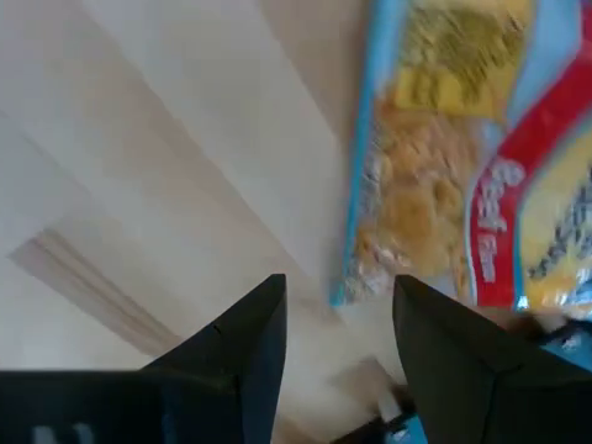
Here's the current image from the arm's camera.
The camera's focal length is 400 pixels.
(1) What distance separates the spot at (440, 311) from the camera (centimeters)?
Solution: ~8.0 centimeters.
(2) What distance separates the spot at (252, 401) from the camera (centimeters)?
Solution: ~6.4 centimeters.
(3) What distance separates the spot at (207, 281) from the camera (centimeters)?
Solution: ~17.8 centimeters.
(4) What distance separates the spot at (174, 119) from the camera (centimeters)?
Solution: ~14.1 centimeters.
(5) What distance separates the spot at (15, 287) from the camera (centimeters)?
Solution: ~16.2 centimeters.
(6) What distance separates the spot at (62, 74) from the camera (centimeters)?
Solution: ~12.8 centimeters.
